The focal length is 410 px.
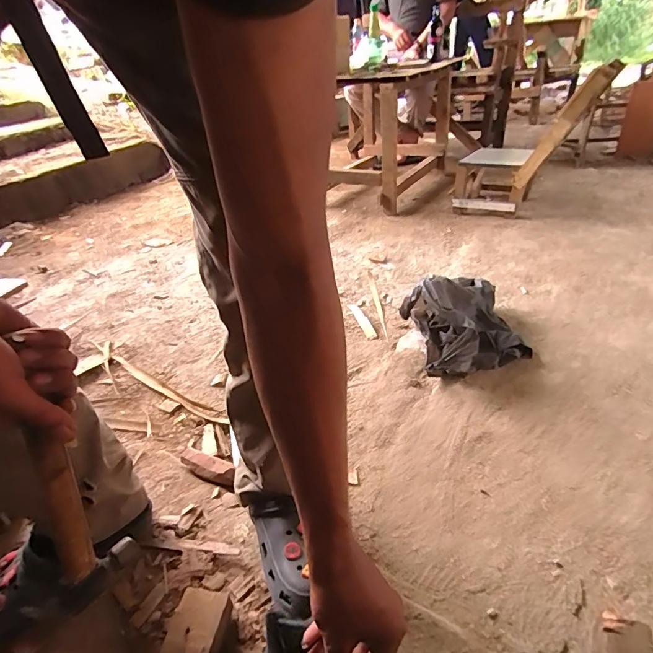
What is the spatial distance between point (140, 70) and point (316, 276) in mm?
230

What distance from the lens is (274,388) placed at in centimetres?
30.3

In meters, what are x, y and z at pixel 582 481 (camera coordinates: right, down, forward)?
(0.427, 0.258, 0.676)

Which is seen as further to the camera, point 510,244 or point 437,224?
point 437,224

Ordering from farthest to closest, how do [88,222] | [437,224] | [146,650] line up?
1. [88,222]
2. [437,224]
3. [146,650]

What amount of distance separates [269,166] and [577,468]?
2.438ft

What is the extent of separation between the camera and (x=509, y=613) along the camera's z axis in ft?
1.733

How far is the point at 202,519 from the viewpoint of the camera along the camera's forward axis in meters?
0.634

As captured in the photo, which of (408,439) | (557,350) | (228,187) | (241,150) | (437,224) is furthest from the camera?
(437,224)

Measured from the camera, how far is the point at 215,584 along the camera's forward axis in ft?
1.794

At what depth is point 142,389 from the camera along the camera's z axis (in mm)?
965

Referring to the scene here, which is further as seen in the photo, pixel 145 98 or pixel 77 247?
pixel 77 247

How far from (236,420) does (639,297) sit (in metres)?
1.141

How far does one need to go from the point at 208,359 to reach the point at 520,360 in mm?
750

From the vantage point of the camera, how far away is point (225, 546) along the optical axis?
581 millimetres

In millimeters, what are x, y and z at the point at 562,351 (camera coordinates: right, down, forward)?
(551, 58, 945)

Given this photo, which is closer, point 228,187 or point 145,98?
point 228,187

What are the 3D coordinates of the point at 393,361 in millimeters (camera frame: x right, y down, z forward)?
(161, 84, 969)

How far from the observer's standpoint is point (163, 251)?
1.690 m

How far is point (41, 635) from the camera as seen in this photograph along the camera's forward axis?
0.500 m

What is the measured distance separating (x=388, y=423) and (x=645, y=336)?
0.674m

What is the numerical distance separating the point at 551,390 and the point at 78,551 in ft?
2.772

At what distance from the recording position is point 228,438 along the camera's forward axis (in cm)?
80.3
